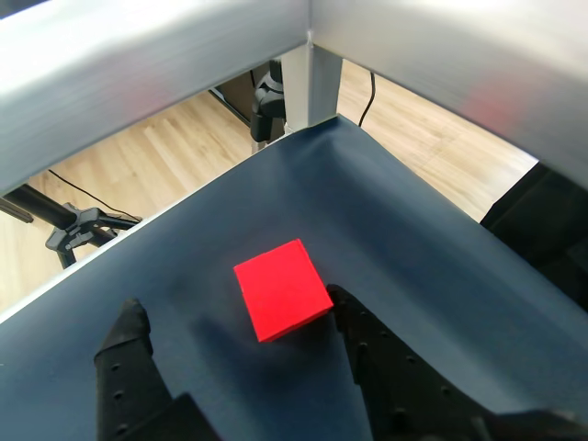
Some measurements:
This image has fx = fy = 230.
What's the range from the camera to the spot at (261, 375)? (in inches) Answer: The camera is 5 inches from the spot at (261, 375).
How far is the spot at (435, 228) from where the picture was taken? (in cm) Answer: Its depth is about 16 centimetres.
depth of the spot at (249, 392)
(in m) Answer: The camera is 0.12 metres from the spot at (249, 392).
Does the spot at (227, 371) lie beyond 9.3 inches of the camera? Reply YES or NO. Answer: NO
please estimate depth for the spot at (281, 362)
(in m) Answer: Estimated at 0.13 metres.
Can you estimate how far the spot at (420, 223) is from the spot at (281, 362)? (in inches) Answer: I get 5 inches.
